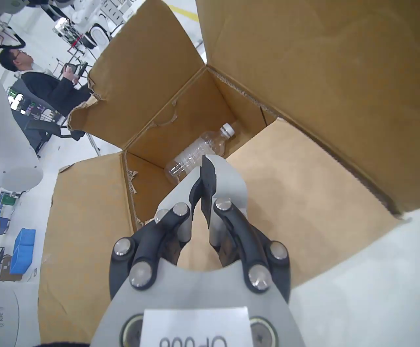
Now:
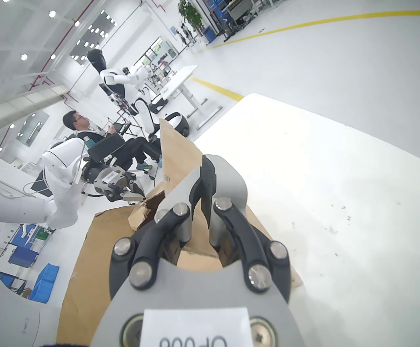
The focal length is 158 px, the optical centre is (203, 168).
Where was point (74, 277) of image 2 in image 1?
[46, 259]
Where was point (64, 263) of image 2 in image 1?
[39, 225]
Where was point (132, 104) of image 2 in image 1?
[87, 32]
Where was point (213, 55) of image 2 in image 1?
out of view
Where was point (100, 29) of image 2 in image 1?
out of view
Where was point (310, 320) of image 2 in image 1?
[365, 273]
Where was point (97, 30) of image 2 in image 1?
out of view
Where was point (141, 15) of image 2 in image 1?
out of view
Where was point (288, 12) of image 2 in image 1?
out of view
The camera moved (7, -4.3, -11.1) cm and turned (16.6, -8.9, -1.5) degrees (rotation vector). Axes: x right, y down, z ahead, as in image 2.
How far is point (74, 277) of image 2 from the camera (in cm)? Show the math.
Same point in image 1: (46, 259)
Lens distortion: too large to triangulate
Estimated depth ≈ 29.2 cm
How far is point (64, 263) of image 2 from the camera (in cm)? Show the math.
Same point in image 1: (39, 225)
Lens distortion: too large to triangulate
Estimated depth ≈ 238.2 cm
